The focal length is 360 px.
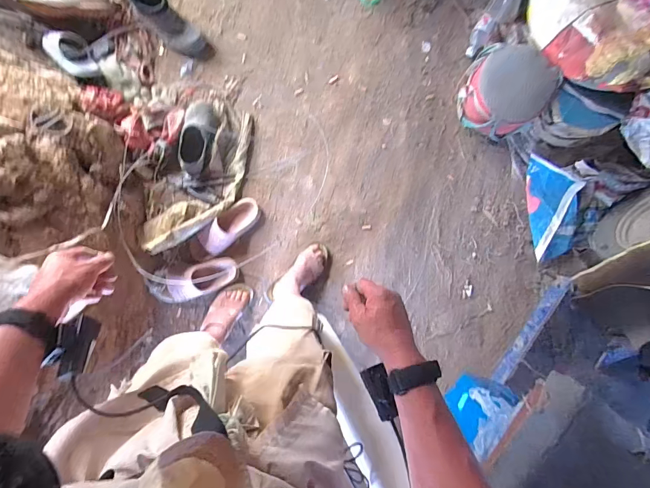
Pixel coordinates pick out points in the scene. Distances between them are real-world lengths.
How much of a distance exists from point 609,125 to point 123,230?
5.107 ft

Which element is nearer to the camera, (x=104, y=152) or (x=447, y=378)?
(x=104, y=152)

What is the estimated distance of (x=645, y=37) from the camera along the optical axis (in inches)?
42.82

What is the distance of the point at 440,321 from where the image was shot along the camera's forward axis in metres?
1.41

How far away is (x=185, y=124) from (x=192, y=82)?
180mm

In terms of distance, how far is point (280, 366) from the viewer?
1.996ft

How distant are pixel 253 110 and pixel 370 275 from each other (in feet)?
2.38

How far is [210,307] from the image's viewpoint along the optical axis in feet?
4.09

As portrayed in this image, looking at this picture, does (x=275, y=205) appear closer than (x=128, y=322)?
No

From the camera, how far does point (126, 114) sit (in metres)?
1.18

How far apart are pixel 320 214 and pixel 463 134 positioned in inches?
23.85

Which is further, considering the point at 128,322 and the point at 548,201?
the point at 548,201

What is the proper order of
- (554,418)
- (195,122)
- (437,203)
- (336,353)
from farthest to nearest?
(437,203)
(195,122)
(336,353)
(554,418)

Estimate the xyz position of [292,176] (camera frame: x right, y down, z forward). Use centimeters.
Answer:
(-11.5, -24.0, 129.9)

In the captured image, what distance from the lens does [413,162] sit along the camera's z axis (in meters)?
1.34

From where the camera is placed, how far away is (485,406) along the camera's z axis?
80.9 centimetres

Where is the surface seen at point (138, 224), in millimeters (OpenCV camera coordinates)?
(-581, -61, 1134)

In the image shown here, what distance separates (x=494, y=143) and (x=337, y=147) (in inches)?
23.12

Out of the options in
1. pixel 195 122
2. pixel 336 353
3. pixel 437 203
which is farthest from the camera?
pixel 437 203

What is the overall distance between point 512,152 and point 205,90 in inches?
45.35

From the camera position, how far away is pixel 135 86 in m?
1.22

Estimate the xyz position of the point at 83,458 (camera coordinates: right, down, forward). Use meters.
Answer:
(-0.256, 0.227, 0.386)

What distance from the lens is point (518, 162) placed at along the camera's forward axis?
1380mm
